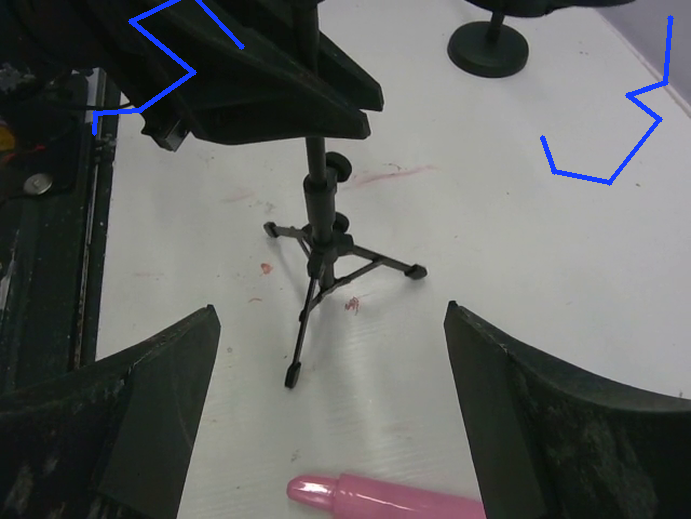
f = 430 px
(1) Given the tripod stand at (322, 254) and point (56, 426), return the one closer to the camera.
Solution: The nearer one is point (56, 426).
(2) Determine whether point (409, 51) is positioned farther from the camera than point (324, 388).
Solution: yes
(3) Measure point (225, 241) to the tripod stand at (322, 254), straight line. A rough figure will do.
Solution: My estimate is 194mm.
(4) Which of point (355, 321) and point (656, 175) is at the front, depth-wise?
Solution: Looks like point (355, 321).
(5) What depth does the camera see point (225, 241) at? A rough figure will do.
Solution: I'd estimate 431mm.
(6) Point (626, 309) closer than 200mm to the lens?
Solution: no
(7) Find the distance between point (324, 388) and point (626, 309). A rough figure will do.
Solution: I get 293mm.
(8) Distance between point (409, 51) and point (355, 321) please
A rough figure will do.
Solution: Approximately 412mm.
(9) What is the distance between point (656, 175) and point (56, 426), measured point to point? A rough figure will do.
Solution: Best guess: 590mm.
